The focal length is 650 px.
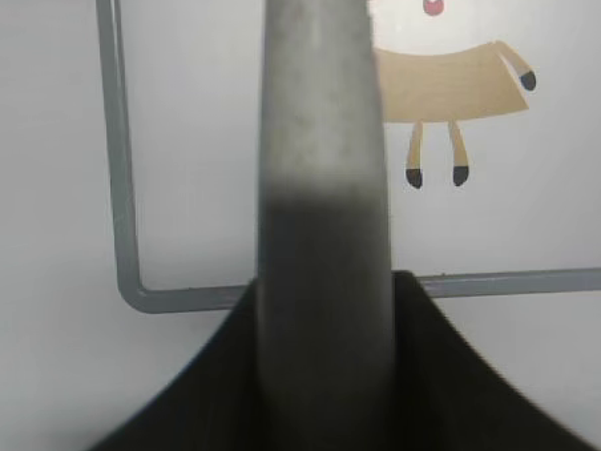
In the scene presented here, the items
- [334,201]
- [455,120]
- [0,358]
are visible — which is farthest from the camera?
[0,358]

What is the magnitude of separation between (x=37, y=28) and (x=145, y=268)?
0.303 feet

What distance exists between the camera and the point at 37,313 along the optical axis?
247mm

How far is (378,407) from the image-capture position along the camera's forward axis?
9.1 centimetres

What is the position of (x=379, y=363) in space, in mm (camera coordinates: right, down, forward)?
(11, 19, 91)

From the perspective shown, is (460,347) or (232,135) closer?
(460,347)

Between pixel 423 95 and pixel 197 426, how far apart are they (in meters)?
0.17

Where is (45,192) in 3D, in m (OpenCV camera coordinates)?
(-0.091, -0.012, 0.241)

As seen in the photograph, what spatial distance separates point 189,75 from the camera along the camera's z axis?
0.23 meters

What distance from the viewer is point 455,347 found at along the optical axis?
9.1 cm

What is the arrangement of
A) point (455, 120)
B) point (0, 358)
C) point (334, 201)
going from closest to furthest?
point (334, 201) → point (455, 120) → point (0, 358)

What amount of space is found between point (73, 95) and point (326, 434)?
185 millimetres

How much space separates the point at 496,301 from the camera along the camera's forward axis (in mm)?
232

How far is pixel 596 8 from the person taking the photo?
21.0cm

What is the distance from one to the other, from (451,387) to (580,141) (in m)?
0.16

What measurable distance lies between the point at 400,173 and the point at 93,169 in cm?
10.9

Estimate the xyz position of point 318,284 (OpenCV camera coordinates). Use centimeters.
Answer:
(0.2, 0.8, 8.7)

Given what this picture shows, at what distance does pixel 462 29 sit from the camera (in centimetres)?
21.5

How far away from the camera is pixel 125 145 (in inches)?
9.15

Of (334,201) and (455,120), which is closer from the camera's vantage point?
(334,201)

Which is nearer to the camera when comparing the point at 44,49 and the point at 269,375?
the point at 269,375

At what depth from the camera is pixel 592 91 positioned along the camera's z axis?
214 mm

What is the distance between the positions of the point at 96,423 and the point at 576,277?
18.0 centimetres
